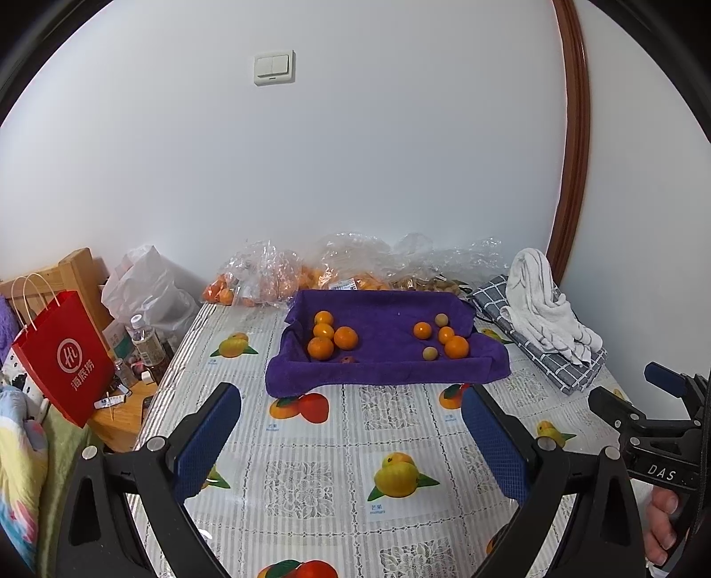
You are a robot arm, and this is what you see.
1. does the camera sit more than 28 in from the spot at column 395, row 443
no
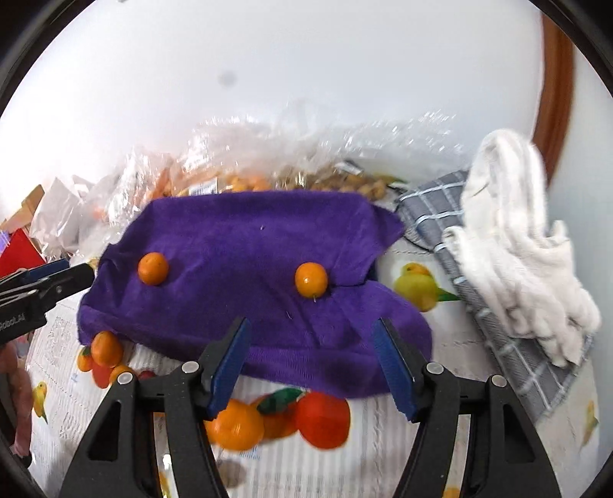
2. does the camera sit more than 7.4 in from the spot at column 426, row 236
yes
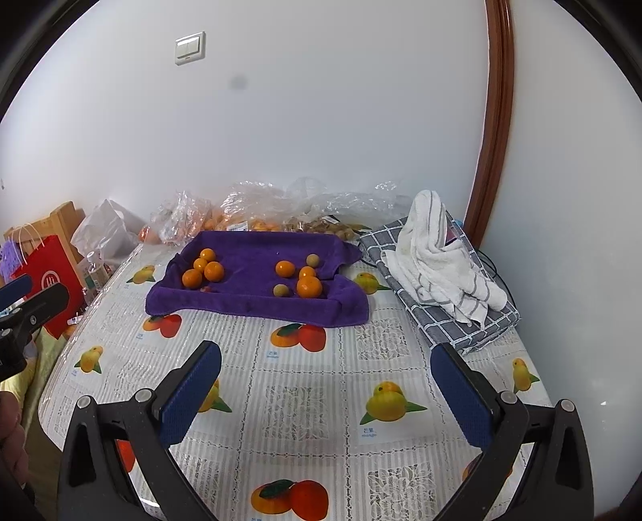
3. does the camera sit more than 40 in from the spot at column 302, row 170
no
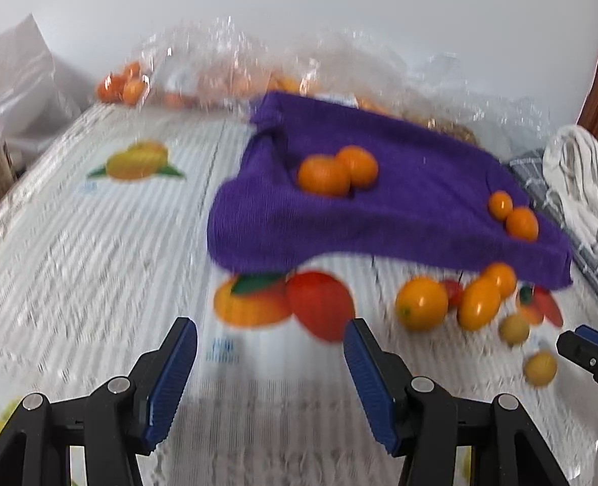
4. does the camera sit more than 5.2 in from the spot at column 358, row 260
yes
